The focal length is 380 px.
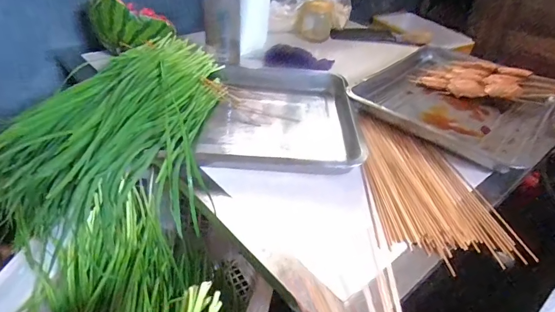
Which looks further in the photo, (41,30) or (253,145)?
(41,30)

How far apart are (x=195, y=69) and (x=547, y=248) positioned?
80.1cm

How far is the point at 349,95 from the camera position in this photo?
697 mm

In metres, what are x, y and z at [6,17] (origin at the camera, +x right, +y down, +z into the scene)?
(-0.553, -0.283, 0.773)

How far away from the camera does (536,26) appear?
54.07 inches

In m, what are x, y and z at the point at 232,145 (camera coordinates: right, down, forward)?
(-0.076, -0.018, 0.638)

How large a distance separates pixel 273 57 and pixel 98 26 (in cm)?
37.2

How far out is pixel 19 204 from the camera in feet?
1.615

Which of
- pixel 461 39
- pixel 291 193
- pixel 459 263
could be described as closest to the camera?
pixel 459 263

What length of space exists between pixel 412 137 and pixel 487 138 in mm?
137

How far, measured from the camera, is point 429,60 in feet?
3.040

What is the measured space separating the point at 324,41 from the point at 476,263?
28.28 inches

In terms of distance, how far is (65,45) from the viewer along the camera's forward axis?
2.830 ft

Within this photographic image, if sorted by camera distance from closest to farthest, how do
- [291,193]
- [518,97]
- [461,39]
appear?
[291,193] < [518,97] < [461,39]

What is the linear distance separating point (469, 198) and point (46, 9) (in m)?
0.907

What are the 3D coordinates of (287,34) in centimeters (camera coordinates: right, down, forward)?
(2.8, -33.5, 104.4)

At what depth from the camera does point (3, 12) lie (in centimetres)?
76.4

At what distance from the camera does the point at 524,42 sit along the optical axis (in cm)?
144.4

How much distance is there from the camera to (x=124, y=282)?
55.4cm

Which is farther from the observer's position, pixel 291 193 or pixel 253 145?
pixel 253 145

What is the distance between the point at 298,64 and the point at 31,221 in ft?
1.963

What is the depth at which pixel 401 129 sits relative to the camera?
2.176 feet

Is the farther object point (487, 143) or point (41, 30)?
point (41, 30)
